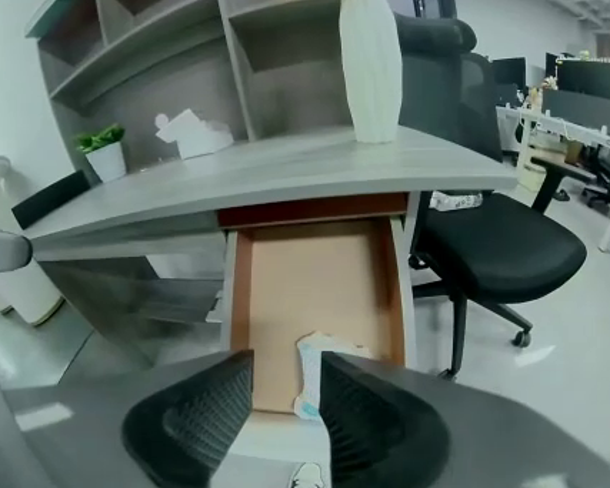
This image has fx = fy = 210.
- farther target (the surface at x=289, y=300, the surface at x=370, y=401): the surface at x=289, y=300
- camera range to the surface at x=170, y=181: 256 mm
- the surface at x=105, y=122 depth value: 484 mm
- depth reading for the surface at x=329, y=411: 95 mm
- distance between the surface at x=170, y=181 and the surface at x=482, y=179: 341 mm
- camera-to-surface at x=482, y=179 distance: 142 mm
